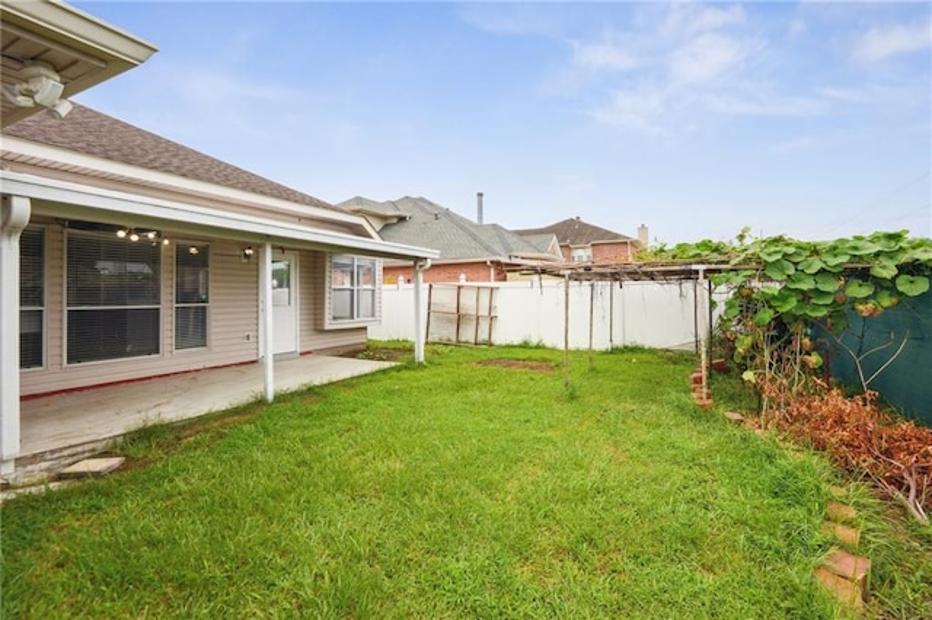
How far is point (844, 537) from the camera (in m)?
2.617
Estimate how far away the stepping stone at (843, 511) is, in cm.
283.8
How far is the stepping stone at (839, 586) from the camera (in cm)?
219.5
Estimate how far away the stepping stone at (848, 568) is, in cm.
233.6
